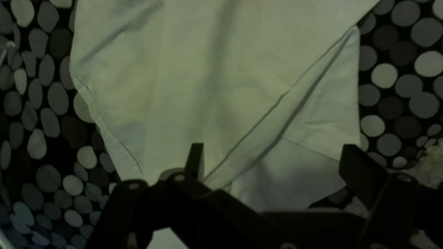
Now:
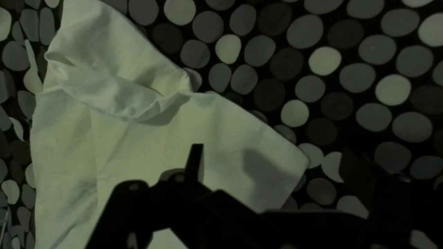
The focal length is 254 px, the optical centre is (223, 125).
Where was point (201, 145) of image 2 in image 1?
on the gripper
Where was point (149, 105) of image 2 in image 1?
out of view
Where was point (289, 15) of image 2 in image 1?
out of view
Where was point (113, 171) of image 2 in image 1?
out of view
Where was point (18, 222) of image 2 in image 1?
[32, 51]
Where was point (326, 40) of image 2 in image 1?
out of view
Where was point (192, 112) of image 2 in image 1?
out of view
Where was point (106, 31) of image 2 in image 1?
out of view
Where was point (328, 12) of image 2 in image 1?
out of view
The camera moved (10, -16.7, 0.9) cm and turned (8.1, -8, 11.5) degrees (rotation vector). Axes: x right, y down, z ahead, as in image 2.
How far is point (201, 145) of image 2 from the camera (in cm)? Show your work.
Same point in image 1: it moves with the camera, so can't triangulate
Depth ≈ 15.2 cm
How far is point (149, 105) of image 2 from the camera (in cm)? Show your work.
Same point in image 1: out of view, so can't triangulate
Depth ≈ 25.6 cm
